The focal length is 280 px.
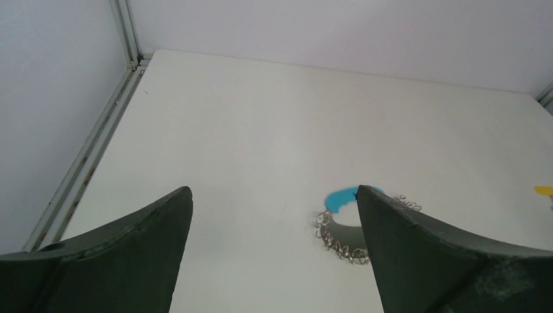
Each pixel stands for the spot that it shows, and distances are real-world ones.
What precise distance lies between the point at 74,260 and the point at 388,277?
0.103 meters

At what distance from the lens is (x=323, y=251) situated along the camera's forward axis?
0.420 m

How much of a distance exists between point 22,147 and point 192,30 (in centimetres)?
43.3

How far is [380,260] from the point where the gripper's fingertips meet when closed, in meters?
0.061

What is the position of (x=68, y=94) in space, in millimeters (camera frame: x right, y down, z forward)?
(-351, -107, 465)

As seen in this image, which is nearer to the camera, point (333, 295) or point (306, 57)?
point (333, 295)

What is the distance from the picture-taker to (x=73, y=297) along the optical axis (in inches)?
2.48

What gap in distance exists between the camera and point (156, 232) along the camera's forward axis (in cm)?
10.4

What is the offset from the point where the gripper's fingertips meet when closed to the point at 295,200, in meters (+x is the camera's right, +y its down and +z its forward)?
(0.029, 0.052, 0.321)

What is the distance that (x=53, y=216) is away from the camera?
41.8 centimetres

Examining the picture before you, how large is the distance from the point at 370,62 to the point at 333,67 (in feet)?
0.316

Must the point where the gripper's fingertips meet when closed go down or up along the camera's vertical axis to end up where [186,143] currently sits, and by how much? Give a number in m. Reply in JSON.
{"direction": "up", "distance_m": 0.045}

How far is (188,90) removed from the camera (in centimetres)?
61.0

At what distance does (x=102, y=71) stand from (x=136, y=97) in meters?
0.088

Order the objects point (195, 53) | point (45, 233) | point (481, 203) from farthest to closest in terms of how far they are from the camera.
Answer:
point (195, 53) > point (481, 203) > point (45, 233)

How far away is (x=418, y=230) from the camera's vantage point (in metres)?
0.087

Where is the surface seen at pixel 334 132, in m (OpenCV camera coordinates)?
(0.117, -0.055, 0.595)

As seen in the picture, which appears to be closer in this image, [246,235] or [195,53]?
[246,235]

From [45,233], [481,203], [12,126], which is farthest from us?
[481,203]

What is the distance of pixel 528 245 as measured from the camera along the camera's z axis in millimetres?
487

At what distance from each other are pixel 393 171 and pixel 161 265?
0.518m

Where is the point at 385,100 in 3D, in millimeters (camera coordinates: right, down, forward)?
(267, -145, 701)

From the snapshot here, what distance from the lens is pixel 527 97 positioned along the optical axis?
0.827 m

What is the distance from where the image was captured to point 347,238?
43.9 cm

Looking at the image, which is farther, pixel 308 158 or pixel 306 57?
pixel 306 57

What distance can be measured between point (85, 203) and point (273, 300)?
30.7cm

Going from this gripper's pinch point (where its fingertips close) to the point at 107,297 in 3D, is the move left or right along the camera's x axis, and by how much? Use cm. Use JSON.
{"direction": "left", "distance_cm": 4.4}
